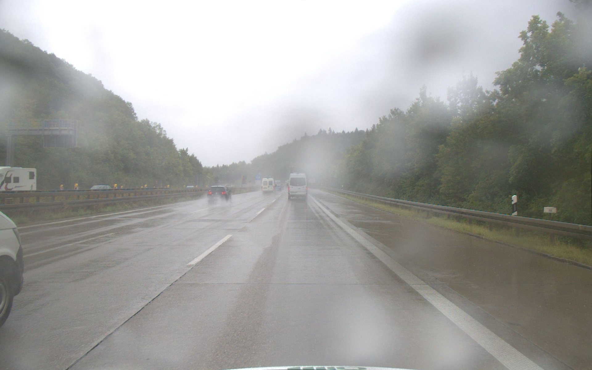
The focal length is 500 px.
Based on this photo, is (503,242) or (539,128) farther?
(539,128)

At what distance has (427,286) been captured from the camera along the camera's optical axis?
24.8 feet

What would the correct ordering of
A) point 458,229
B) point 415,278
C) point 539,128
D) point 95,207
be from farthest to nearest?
point 95,207, point 539,128, point 458,229, point 415,278

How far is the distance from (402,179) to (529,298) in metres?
41.4

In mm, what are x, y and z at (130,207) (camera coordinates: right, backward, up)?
(-10743, -31345, -1521)

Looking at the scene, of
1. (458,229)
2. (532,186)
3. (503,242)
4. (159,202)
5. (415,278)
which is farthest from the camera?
(159,202)

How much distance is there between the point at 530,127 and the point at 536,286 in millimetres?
17388

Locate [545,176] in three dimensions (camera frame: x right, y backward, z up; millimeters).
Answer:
(13135, -26702, 303)

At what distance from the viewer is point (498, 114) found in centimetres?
2557

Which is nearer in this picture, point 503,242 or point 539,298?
point 539,298

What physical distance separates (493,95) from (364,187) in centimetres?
4499

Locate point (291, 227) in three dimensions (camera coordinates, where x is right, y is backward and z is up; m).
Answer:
(-0.93, -49.31, -4.30)

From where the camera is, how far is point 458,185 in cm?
3109

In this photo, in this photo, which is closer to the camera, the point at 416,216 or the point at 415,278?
the point at 415,278

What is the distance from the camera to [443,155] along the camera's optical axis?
110ft

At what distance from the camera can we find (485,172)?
91.9 ft

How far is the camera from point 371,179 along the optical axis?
70.2 m

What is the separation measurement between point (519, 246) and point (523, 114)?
11623mm

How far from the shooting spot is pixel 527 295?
706 cm

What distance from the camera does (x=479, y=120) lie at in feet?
93.8

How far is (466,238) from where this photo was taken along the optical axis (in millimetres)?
16559

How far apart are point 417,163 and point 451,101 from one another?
7796 mm

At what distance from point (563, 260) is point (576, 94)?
848 cm
